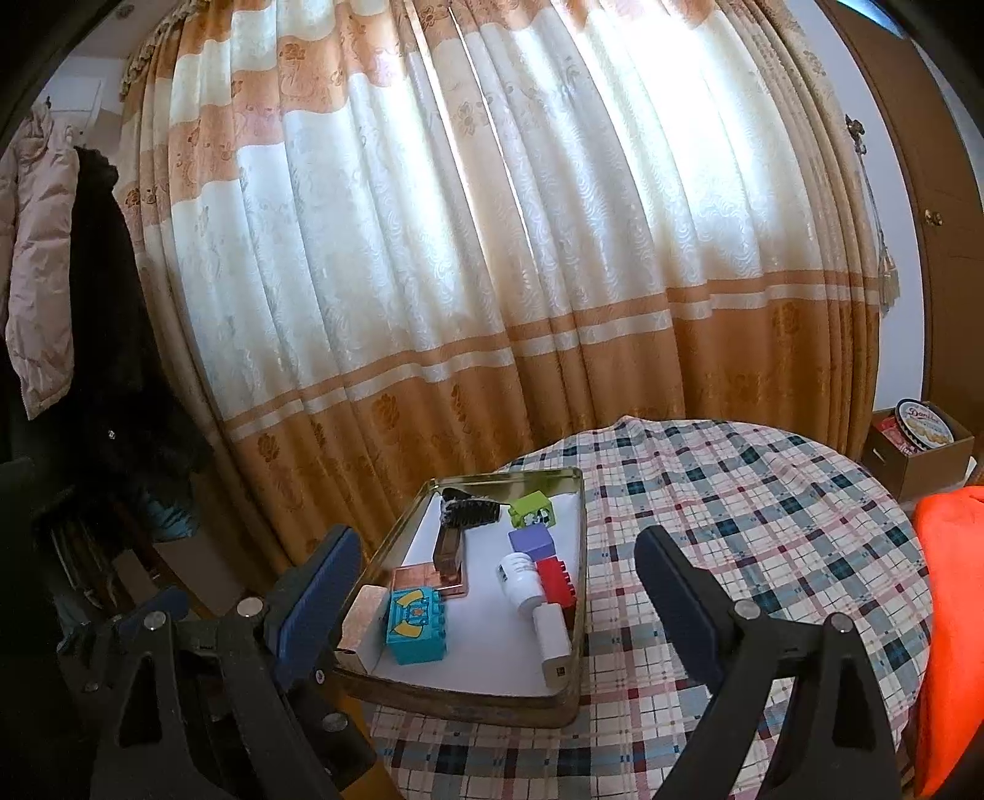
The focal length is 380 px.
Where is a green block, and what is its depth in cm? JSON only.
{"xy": [530, 508], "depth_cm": 39.6}
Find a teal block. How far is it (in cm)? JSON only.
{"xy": [417, 623], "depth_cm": 26.7}
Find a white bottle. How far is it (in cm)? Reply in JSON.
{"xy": [519, 578], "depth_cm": 29.7}
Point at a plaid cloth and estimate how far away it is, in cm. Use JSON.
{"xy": [738, 529], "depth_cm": 31.3}
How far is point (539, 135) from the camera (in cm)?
54.5
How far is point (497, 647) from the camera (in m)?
0.27
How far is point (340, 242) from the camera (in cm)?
69.5
